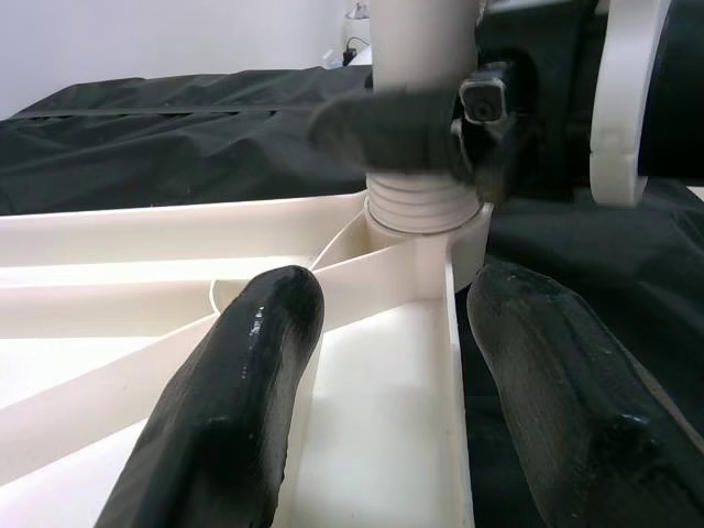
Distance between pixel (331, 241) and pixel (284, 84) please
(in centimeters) Approximately 29.6 cm.
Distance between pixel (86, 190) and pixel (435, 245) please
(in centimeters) Approximately 26.3 cm.
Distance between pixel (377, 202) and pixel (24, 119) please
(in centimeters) Approximately 44.6 cm.
